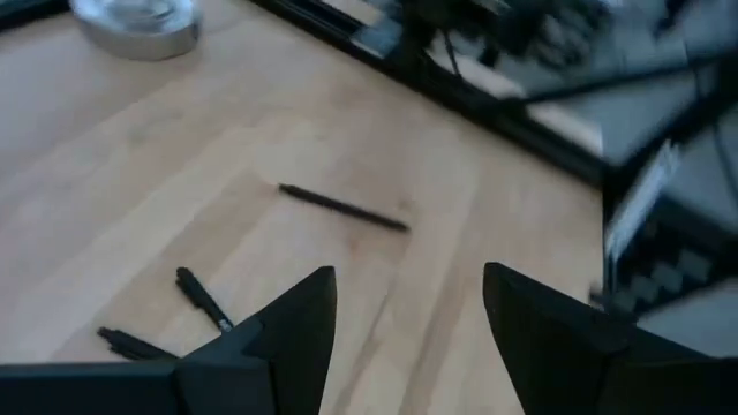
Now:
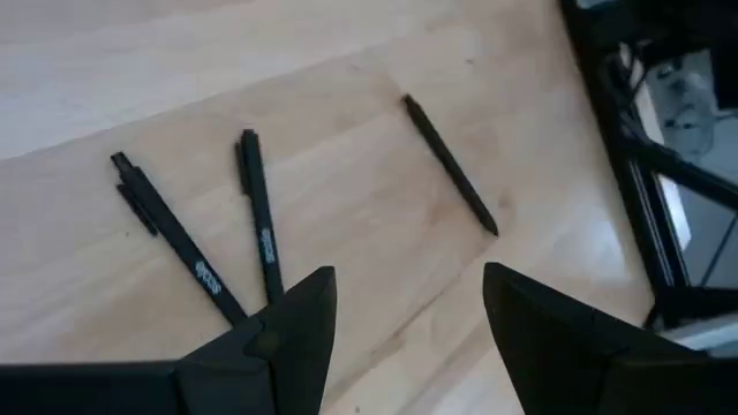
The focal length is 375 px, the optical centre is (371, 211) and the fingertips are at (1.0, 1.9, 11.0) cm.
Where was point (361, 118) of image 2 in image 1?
[257, 216]
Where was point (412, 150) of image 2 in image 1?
[306, 214]
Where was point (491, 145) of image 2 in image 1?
[366, 174]
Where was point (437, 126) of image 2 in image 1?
[316, 190]
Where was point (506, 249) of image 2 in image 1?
[426, 235]
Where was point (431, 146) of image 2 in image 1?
[320, 204]
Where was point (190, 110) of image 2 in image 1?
[136, 279]
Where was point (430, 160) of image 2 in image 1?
[324, 213]
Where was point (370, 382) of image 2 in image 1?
[368, 382]
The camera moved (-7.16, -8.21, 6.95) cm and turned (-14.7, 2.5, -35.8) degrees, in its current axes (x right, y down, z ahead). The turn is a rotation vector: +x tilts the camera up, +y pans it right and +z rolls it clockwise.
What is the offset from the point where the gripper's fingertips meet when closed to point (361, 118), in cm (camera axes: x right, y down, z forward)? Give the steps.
Match in image 1: (257, 216)
Lens distortion: small
With the camera's turn undone = (257, 216) rotated by (14.7, -2.5, 35.8) degrees = (284, 45)
Disparity in x = 284 - 361 = -77 px
Pixels from centre = 284 - 371 = -87 px
Depth = (focal length * move right - pixels from centre * move ahead) / disparity = (375 * (-7.16) - (-87) * 6.95) / (-77) = (-2685 - (-604.65)) / (-77) = -2080.35 / (-77) = 27.0 cm
Right of the camera = (x - centre x) * depth / focal length = (361 - 371) * 27.0 / 375 = -0.7 cm
Down from the camera = (y - centre y) * depth / focal length = (118 - 211) * 27.0 / 375 = -6.7 cm
Offset = (right, down, depth) - fingertips = (-0.7, -6.7, 27.0) - (1.0, 1.9, 11.0) = (-1.7, -8.6, 16.0) cm
Between the fingers? no
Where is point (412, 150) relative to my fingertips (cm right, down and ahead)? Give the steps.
Match in image 1: (306, 214)
Lens distortion: small
With the camera's turn undone = (306, 214) rotated by (14.7, -2.5, 35.8) degrees = (328, 75)
Disparity in x = 328 - 412 = -84 px
Pixels from centre = 328 - 371 = -43 px
Depth = (focal length * move right - pixels from centre * move ahead) / disparity = (375 * (-7.16) - (-43) * 6.95) / (-84) = (-2685 - (-298.85)) / (-84) = -2386.15 / (-84) = 28.4 cm
Right of the camera = (x - centre x) * depth / focal length = (412 - 371) * 28.4 / 375 = 3.1 cm
Down from the camera = (y - centre y) * depth / focal length = (150 - 211) * 28.4 / 375 = -4.6 cm
Offset = (right, down, depth) - fingertips = (3.1, -4.6, 28.4) - (1.0, 1.9, 11.0) = (2.1, -6.5, 17.4) cm
Between the fingers? no
